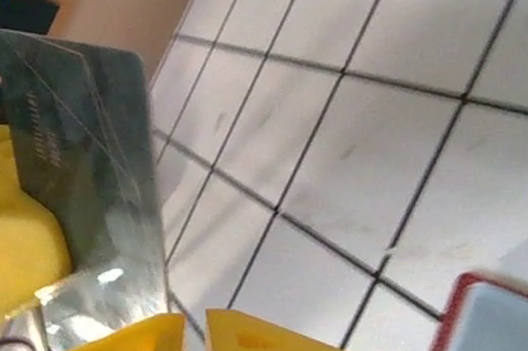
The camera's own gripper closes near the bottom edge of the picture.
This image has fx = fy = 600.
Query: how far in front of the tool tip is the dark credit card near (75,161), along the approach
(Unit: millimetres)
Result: approx. 34 millimetres
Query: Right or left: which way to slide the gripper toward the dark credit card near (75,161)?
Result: left
